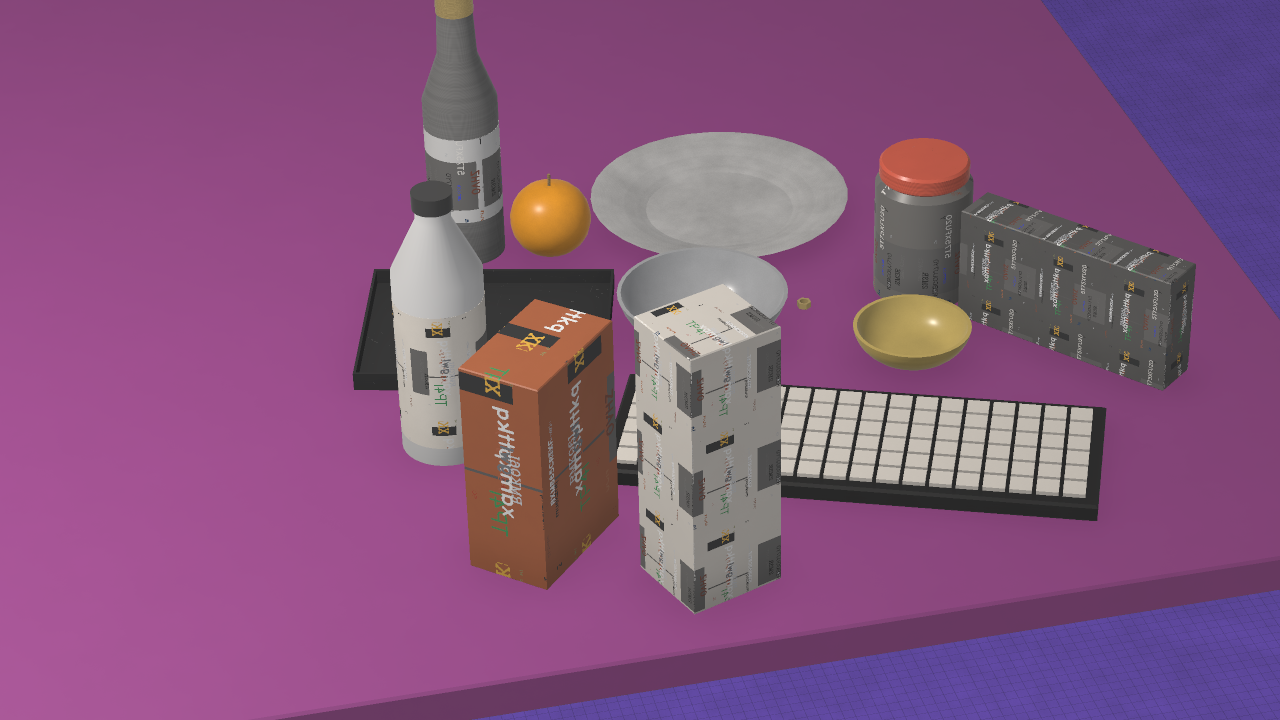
[INFO] estimated depth of the bottle near x=435, y=324: 2.33 meters
[INFO] the bowl near x=912, y=331 depth from viewpoint: 2.53 meters
[INFO] straight-line distance the bowl near x=912, y=331 to the plate near x=719, y=194: 0.26 meters
[INFO] estimated depth of the plate near x=719, y=194: 2.71 meters
[INFO] the box near x=539, y=442 vs the surface at x=884, y=89 closest: the box near x=539, y=442
[INFO] range the bottle near x=435, y=324 to the surface at x=731, y=41: 0.72 meters
[INFO] the surface at x=1089, y=212 depth: 2.68 meters
[INFO] the surface at x=915, y=189 depth: 2.50 meters
